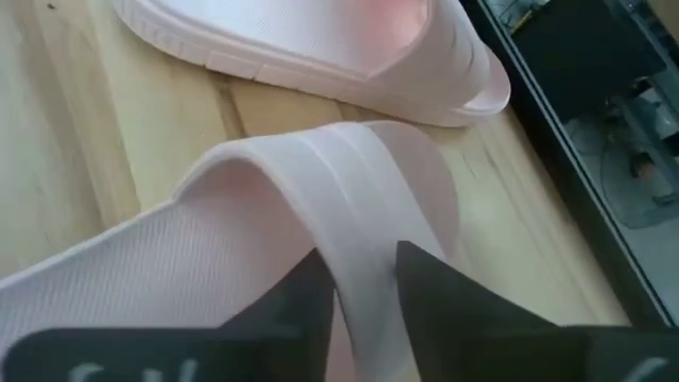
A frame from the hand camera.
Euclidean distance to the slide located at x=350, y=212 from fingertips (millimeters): 16
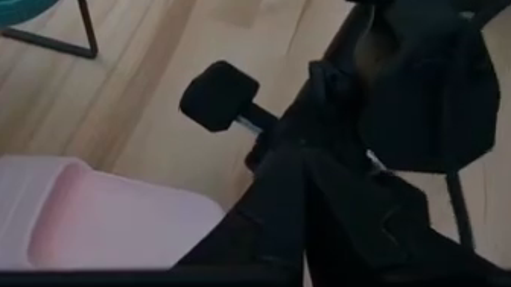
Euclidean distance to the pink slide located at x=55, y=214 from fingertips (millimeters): 368
